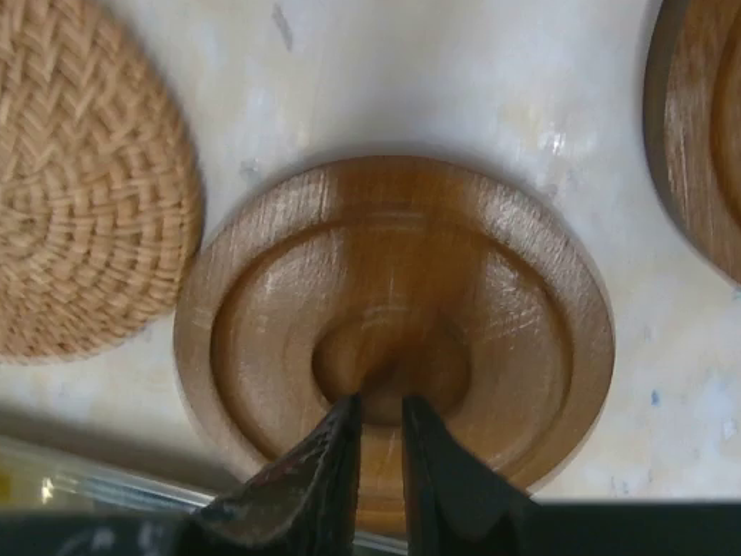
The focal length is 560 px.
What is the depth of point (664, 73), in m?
0.107
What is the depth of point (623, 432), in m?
0.162
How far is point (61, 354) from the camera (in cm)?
15.3
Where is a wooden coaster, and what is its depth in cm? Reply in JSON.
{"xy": [389, 275], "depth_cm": 13.5}
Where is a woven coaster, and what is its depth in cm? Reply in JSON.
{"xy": [70, 187], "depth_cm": 12.9}
